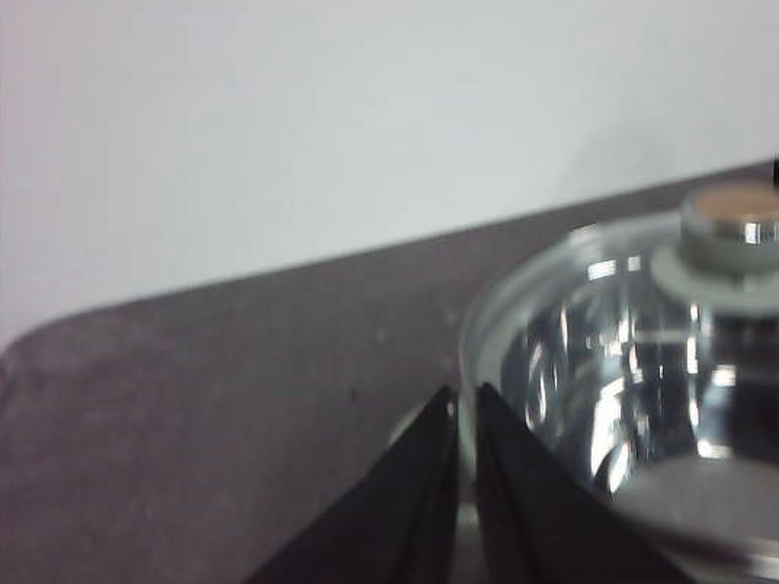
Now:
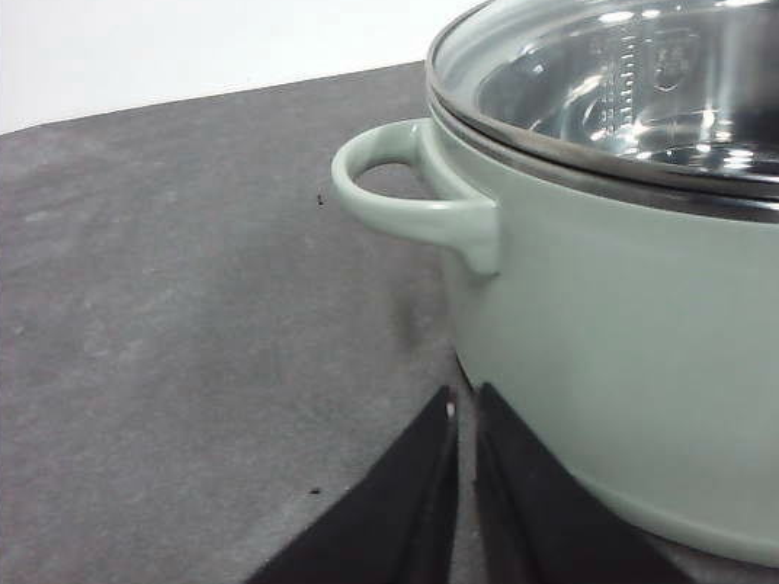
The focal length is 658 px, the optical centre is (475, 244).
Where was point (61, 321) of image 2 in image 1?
[127, 536]
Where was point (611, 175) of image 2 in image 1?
hidden
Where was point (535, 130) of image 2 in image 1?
[549, 376]
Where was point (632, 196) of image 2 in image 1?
hidden
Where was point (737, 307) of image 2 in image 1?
out of view
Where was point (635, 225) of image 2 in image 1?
hidden
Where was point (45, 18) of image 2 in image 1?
[103, 218]
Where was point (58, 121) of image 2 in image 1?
[108, 304]
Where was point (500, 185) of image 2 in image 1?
hidden
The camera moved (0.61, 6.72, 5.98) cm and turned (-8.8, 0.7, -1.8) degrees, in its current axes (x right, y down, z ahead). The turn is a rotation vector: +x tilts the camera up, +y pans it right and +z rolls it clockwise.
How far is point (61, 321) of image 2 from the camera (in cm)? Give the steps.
Same point in image 1: (127, 536)
Lens distortion: small
With the camera's turn undone = (127, 536) rotated by (8.8, -0.7, 1.8) degrees = (128, 413)
Disparity in y = 413 − 321 = 92 px
Pixels from centre = 413 − 244 = 169 px
Depth = (focal length × move down − pixels from centre × move ahead) ÷ disparity = (658 × 6.72 − 169 × 5.98) ÷ 92 = (4421.76 − 1010.62) ÷ 92 = 3411.14 ÷ 92 = 37.1 cm
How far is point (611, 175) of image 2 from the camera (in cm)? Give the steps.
Same point in image 1: hidden, so can't triangulate
Depth by eye ≈ 15.3 cm
